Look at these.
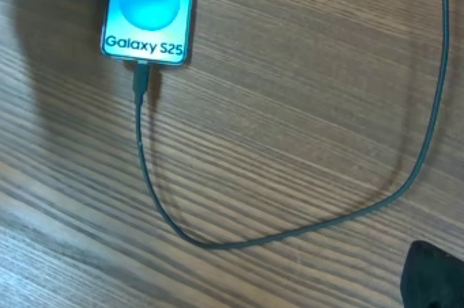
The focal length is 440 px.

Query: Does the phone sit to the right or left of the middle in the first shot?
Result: left
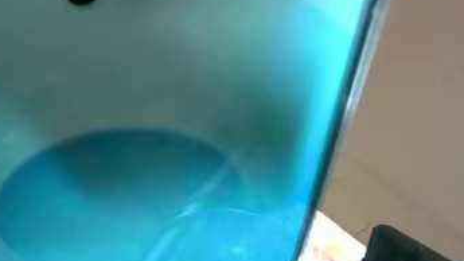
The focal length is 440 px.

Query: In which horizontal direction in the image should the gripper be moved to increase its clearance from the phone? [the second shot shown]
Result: right
